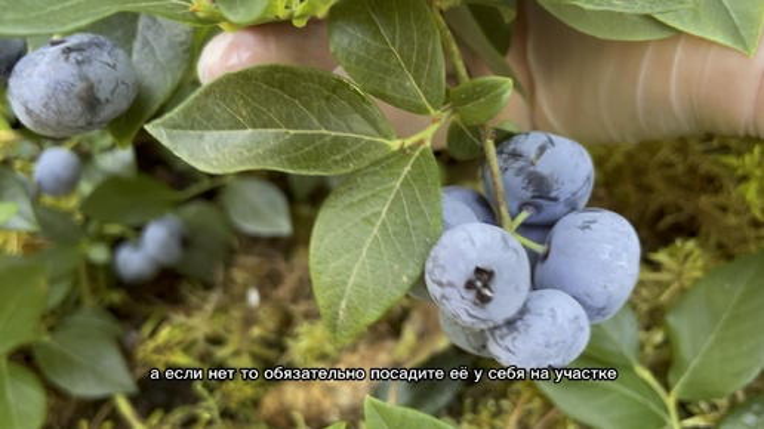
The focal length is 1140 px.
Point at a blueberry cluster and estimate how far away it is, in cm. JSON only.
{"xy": [530, 277], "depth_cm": 17.9}
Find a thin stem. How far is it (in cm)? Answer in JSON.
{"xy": [496, 179], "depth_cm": 17.4}
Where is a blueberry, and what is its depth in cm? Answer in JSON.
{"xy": [73, 86], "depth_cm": 17.6}
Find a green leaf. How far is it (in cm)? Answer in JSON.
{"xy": [277, 125], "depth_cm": 16.9}
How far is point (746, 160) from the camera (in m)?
0.240
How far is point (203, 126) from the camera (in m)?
0.166
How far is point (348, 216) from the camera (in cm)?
17.2
